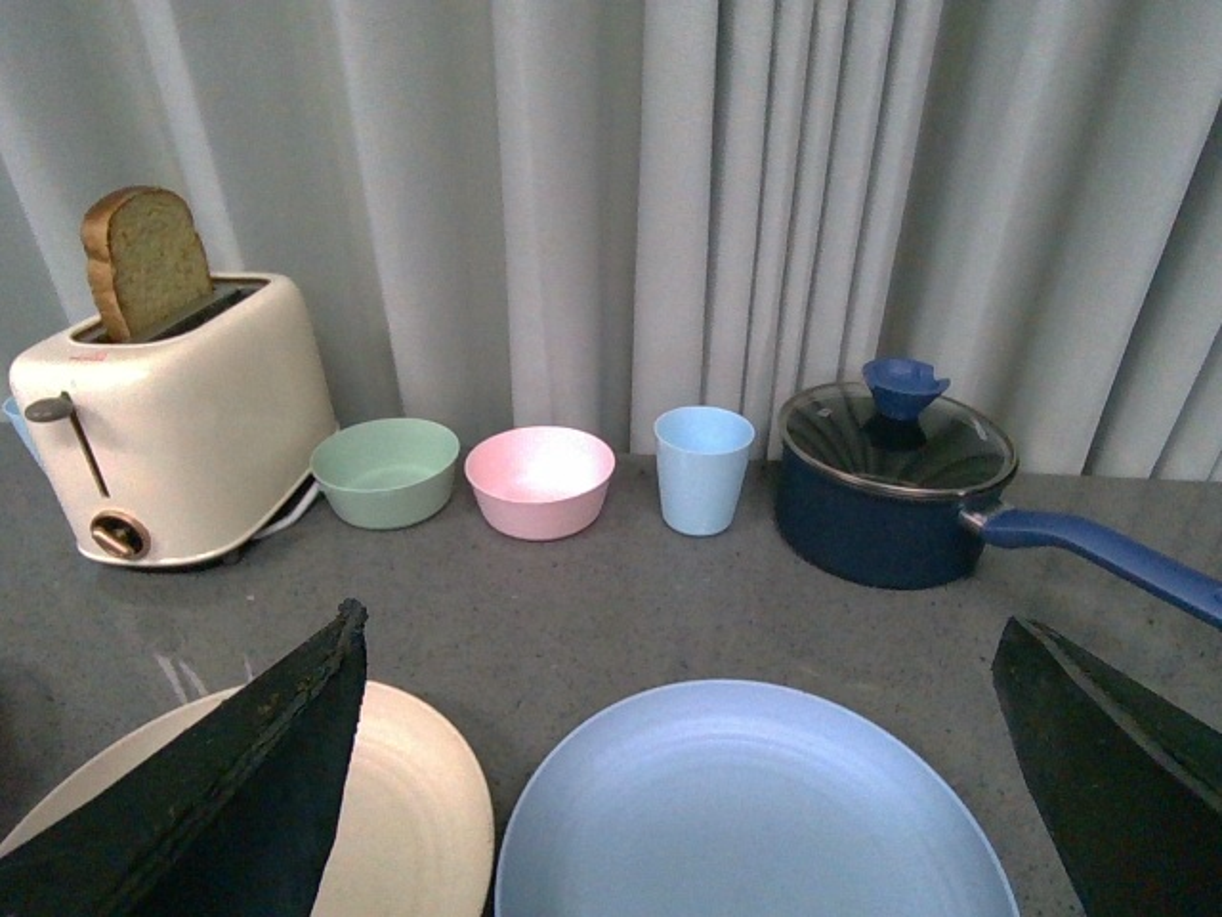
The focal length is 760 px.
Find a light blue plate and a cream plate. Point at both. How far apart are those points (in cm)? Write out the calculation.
Light blue plate: pixel (755, 812), depth ≈ 37.9 cm
Cream plate: pixel (411, 812), depth ≈ 37.3 cm
Difference across the image ≈ 17.1 cm
Depth difference = 37.9 − 37.3 = 0.6 cm
Total distance = √(difference across the image² + depth difference²) = √(17.1² + 0.6²) = 17.1 cm
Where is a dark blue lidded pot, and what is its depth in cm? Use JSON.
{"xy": [898, 480], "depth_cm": 49.9}
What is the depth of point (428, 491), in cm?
58.7
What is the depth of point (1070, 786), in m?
0.085
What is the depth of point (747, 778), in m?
0.395
